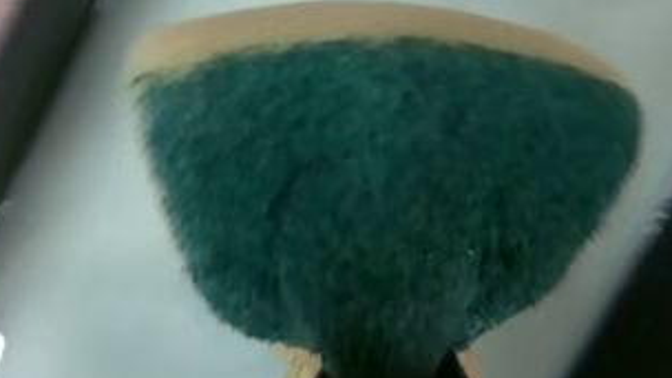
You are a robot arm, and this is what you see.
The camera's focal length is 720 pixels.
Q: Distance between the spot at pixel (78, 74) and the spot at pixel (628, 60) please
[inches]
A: 6.1
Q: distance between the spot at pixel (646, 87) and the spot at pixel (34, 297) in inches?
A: 7.3
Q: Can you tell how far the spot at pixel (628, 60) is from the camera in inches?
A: 8.0
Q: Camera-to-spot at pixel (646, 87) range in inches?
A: 8.1
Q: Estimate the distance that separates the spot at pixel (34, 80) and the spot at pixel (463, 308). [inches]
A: 5.1
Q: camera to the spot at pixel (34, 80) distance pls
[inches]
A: 6.8
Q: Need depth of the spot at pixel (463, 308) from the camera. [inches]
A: 3.3
